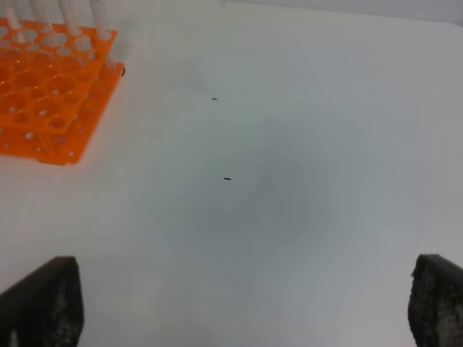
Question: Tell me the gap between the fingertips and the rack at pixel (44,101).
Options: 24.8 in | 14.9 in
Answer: 14.9 in

